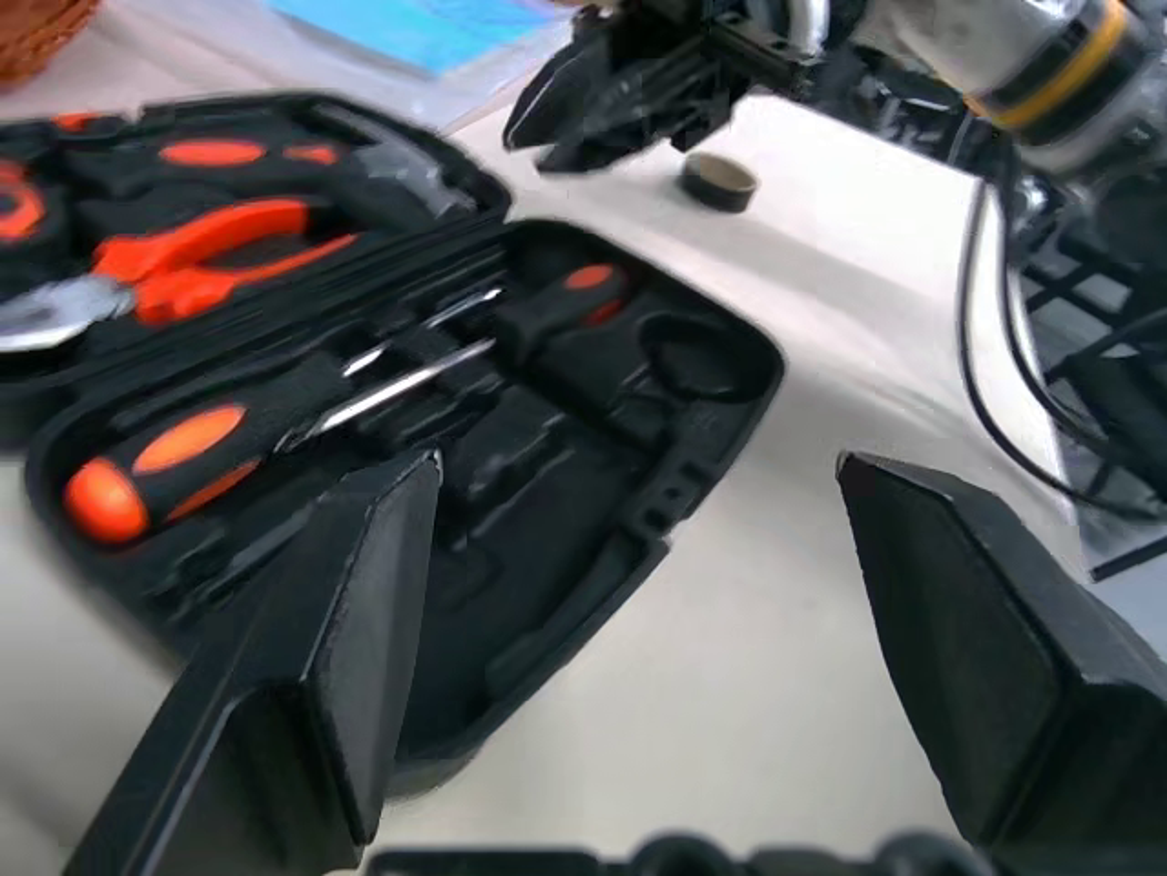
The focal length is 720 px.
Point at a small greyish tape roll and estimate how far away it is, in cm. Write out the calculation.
Pixel: (717, 181)
Edges: (683, 168), (752, 196)
Size in the image = sqrt((752 - 683)^2 + (196 - 168)^2) = 74 px
Real size: about 4.6 cm
Depth = focal length * real size / size in the image = 720 * 4.6 / 74 = 44.8 cm
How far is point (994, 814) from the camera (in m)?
0.067
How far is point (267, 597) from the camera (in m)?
0.066
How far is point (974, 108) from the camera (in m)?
0.282
